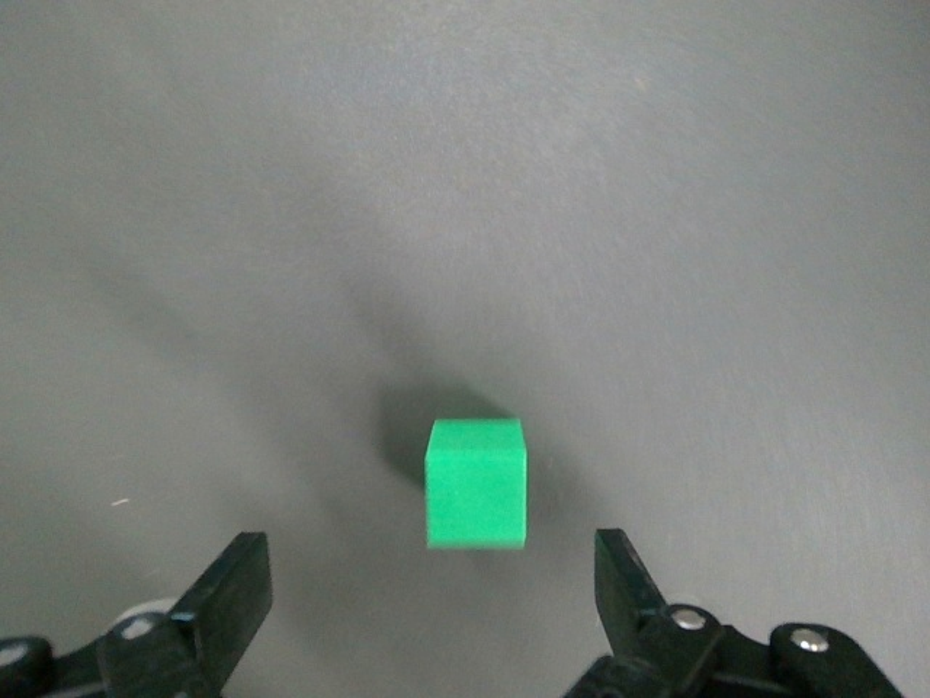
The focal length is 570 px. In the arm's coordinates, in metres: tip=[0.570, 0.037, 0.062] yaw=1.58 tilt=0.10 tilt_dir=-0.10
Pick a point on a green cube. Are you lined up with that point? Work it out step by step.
Green cube: pixel (475, 457)
Spot straight below the gripper: (439, 525)
Gap right in the image ≈ 0.012 m
Gap up in the image ≈ 0.024 m
Image right, in the arm's axes = (cos(yaw), sin(yaw)) = (cos(1.58), sin(1.58)) = (-0.009, 1.000)
Image up, in the arm's axes = (-sin(yaw), cos(yaw)) = (-1.000, -0.009)
Move = gap right × image right + gap up × image up = 0.012 × (-0.009, 1.000) + 0.024 × (-1.000, -0.009) = (-0.024, 0.012) m
Goal = tip + move = (0.570, 0.037) + (-0.024, 0.012) = (0.546, 0.049) m
Length of the move = √((-0.024)² + 0.012²) = 0.027 m
Lined up (within 0.02 m)? 0.027 ≥ 0.02, so no
